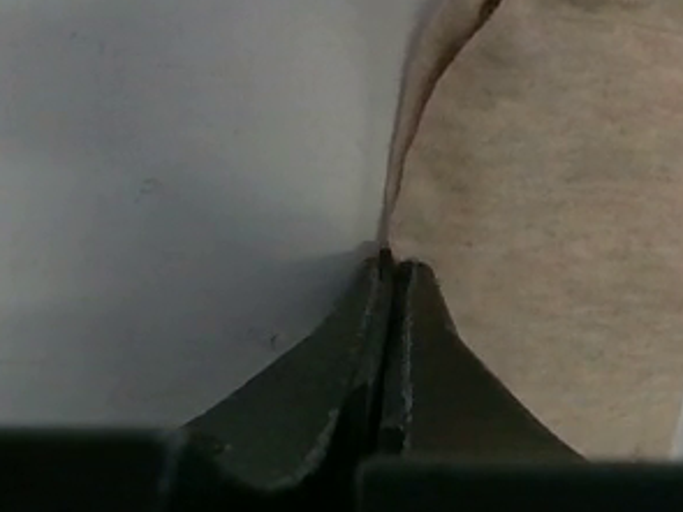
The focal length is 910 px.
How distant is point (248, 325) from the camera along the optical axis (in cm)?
14.7

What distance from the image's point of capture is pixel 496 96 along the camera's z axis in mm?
151

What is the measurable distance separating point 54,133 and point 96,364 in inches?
1.37

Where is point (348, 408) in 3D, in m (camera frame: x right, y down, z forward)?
(0.001, 0.014, 0.088)

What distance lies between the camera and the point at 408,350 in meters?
0.10

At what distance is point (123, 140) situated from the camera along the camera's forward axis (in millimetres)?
128

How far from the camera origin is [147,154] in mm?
130

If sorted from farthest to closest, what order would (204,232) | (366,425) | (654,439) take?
(654,439) > (204,232) > (366,425)

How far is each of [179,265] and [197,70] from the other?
0.03 metres

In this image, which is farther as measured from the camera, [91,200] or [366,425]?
[91,200]

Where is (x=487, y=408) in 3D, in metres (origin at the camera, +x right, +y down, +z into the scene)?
(0.014, 0.015, 0.087)

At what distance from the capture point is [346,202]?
0.15m

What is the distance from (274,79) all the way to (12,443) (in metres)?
0.10

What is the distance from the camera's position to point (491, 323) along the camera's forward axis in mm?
168

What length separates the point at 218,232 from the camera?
0.14 meters

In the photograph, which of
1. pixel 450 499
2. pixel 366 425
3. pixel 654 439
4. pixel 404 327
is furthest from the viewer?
pixel 654 439

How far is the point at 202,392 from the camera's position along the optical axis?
0.481 ft

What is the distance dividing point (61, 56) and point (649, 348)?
131 mm

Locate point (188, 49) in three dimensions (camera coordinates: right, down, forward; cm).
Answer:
(-2.1, -2.9, 12.8)

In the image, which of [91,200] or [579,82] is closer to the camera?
[91,200]

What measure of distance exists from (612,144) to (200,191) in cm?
7.8

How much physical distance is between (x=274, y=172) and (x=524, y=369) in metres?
0.07

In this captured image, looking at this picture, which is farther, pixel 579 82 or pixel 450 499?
pixel 579 82
